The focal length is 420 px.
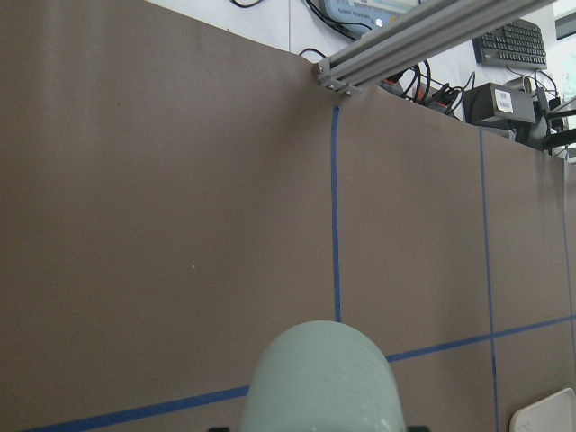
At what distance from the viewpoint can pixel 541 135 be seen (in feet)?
3.54

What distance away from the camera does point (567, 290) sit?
3.302 feet

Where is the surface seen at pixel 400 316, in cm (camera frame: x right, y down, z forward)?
(16.3, 14.4, 60.9)

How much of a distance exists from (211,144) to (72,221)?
0.16m

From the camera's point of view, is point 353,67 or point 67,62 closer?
point 67,62

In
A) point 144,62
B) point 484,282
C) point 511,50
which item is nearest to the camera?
point 144,62

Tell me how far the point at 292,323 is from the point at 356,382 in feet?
1.14

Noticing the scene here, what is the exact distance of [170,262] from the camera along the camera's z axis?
1.333 ft

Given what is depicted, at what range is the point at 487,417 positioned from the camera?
729 mm

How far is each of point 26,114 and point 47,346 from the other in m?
0.19

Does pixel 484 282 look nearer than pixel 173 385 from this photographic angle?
No

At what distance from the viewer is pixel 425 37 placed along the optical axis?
461 millimetres

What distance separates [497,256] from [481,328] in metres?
0.15

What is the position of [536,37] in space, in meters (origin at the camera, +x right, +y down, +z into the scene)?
(0.745, -0.541, 1.245)

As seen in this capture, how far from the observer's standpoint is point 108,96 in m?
0.39

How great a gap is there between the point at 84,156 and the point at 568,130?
3.973ft

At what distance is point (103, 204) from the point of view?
0.37m

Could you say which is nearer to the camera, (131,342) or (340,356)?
(340,356)

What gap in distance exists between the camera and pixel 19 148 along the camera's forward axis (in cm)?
33.8

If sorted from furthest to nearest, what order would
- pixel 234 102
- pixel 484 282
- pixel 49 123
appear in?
pixel 484 282, pixel 234 102, pixel 49 123

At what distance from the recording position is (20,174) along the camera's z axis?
33.7cm

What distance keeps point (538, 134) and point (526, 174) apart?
0.22 meters

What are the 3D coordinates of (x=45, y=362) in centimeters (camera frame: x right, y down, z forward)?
(-19.5, 11.6, 33.5)
